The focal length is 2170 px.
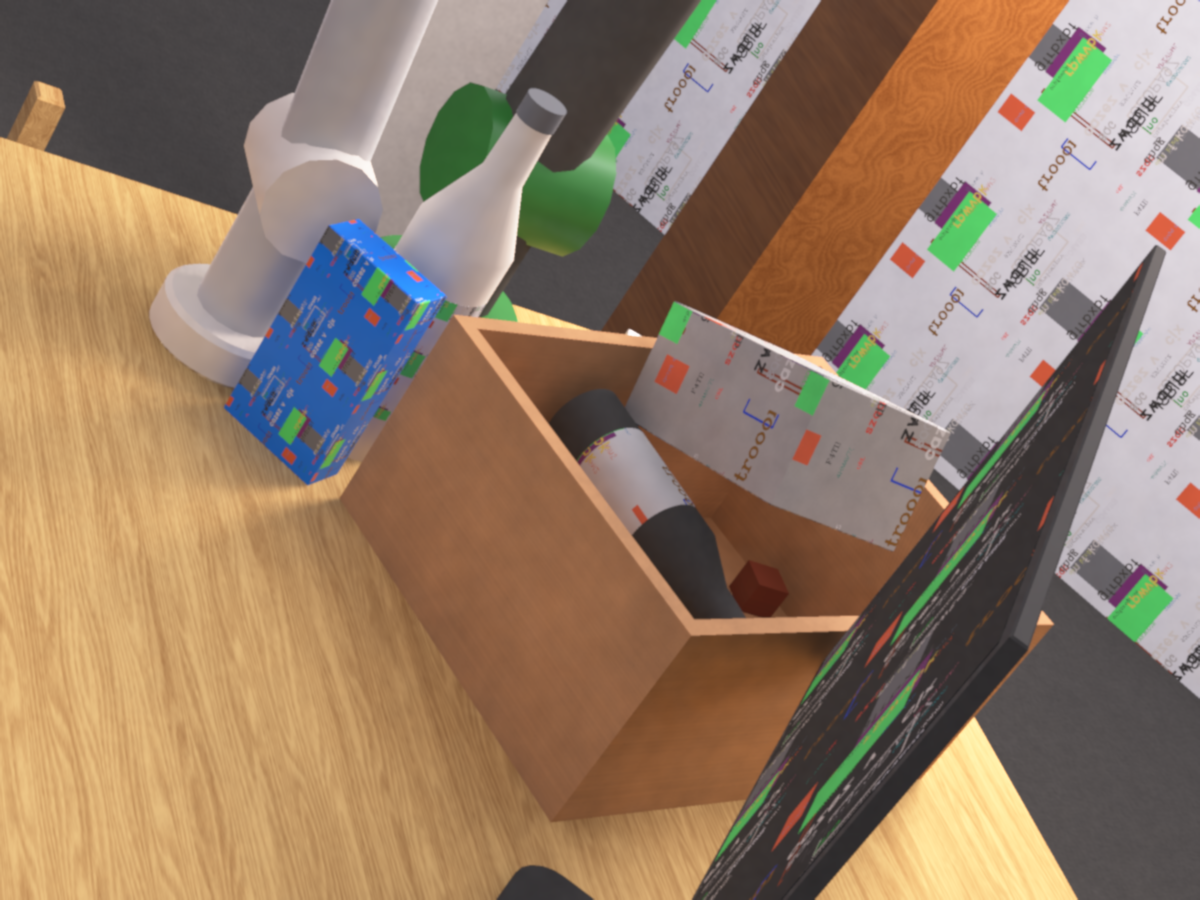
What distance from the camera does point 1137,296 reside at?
1.159m

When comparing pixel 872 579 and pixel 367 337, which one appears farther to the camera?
pixel 872 579

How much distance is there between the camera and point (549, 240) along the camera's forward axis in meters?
1.742

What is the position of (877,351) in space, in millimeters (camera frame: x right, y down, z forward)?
(562, -200, 4390)

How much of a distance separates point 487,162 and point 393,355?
0.149m

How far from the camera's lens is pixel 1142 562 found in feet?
13.786

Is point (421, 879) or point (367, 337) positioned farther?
point (367, 337)

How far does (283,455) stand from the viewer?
1.529m

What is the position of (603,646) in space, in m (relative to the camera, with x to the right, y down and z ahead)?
(0.002, 0.122, 1.350)

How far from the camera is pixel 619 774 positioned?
1380 millimetres

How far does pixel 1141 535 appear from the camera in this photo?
4193 millimetres

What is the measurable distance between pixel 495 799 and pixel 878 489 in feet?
1.118

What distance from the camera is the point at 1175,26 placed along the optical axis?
3983mm

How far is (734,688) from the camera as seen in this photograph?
138.1 centimetres

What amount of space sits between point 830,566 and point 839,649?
362 millimetres

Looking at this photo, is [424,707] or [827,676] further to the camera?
[424,707]

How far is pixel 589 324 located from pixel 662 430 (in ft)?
8.212
